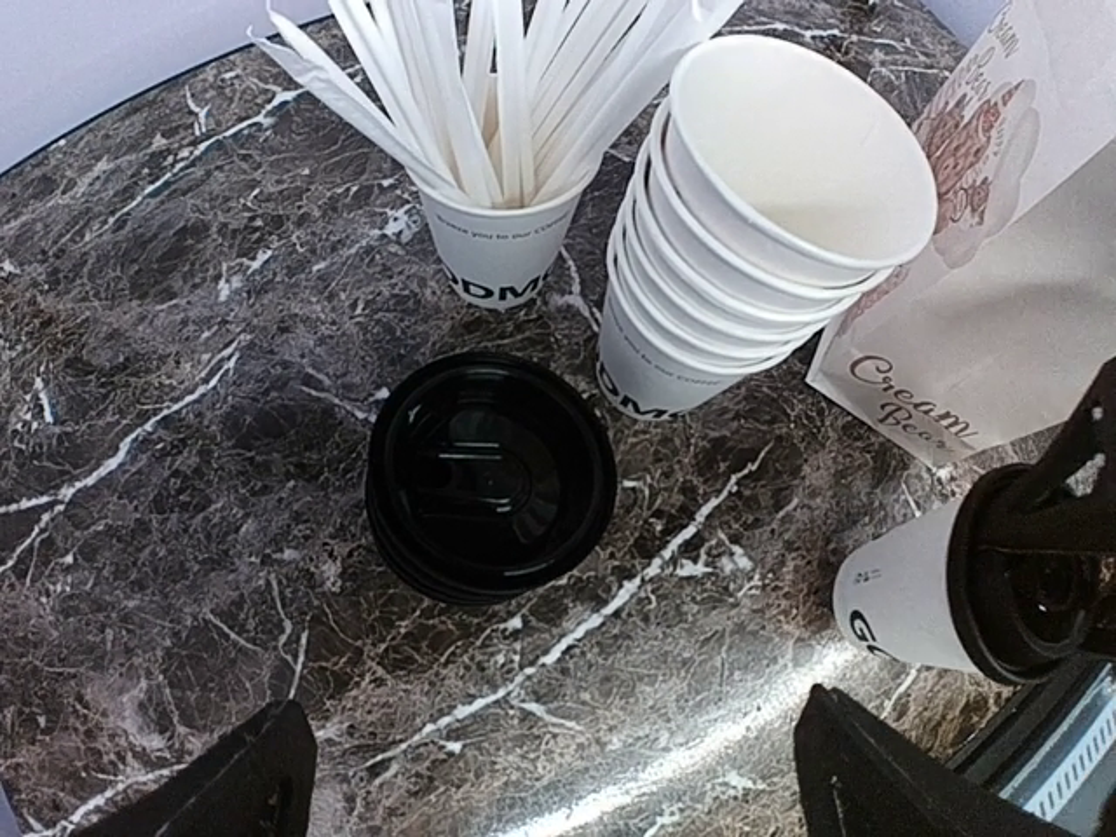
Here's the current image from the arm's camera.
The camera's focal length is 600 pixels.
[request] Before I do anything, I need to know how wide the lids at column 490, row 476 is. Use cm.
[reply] Roughly 9.2 centimeters.
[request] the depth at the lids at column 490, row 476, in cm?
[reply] The depth is 22.1 centimeters.
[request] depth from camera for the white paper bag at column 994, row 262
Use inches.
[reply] The camera is 7.4 inches from the white paper bag at column 994, row 262.
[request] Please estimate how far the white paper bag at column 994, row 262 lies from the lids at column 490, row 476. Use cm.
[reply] Looks like 22.1 centimeters.
